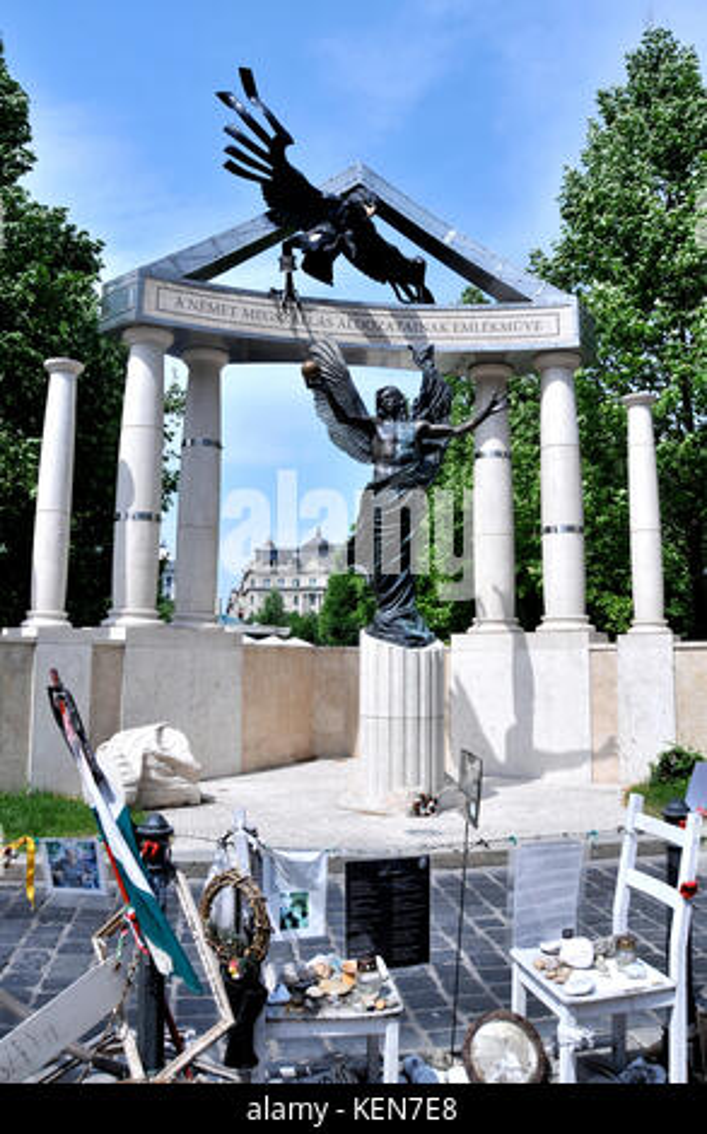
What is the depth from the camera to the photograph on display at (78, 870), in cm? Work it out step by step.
Edge pixels: (42, 867), (106, 867)
True span across the line of sight ≈ 31.3 cm
Span in the image = 106 - 42 = 64 px
Focal length ≈ 800 px
Depth = focal length × true span / span in the image = 800 × 31.3 / 64 = 391.2 cm
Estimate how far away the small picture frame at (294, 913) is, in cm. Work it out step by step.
Edge pixels: (294, 890), (294, 930)
True span across the line of sight ≈ 18.0 cm
Span in the image = 930 - 890 = 40 px
Depth = focal length × true span / span in the image = 800 × 18.0 / 40 = 360.0 cm
